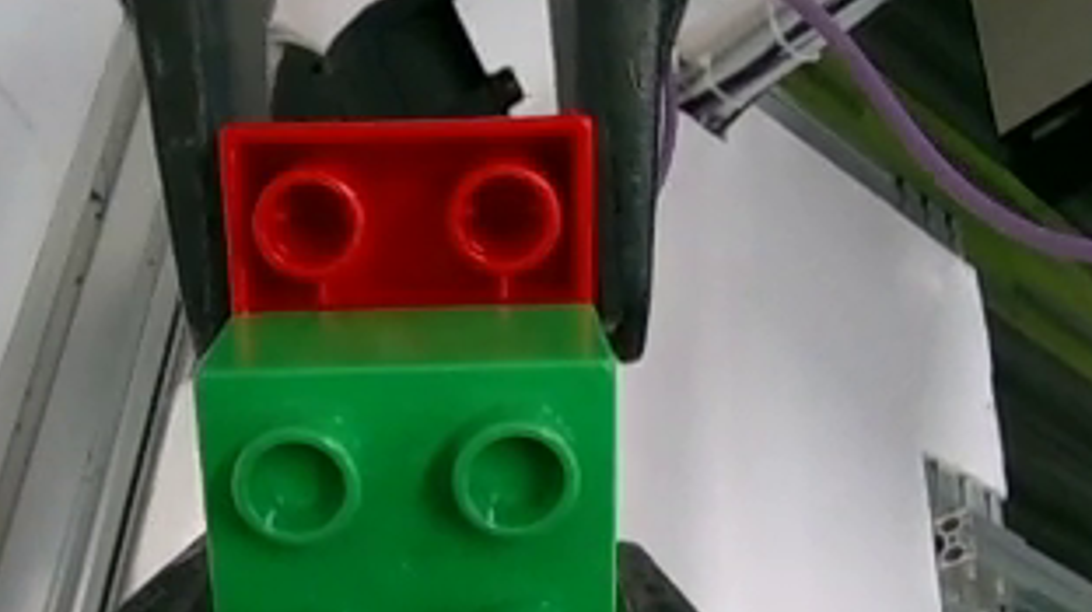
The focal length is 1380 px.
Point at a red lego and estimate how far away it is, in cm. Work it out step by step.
Pixel: (351, 211)
Edge pixels: (226, 219), (594, 210)
Apparent size = sqrt((594 - 226)^2 + (219 - 210)^2) = 368 px
True size: about 3.2 cm
Depth = focal length * true size / apparent size = 1380 * 3.2 / 368 = 12.0 cm
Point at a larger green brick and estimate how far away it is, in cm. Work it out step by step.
Pixel: (411, 466)
Edge pixels: (210, 529), (613, 521)
Apparent size = sqrt((613 - 210)^2 + (529 - 521)^2) = 403 px
True size: about 3.2 cm
Depth = focal length * true size / apparent size = 1380 * 3.2 / 403 = 11.0 cm
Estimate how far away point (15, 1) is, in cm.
57.9
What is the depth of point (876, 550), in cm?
82.4
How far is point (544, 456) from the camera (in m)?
0.11
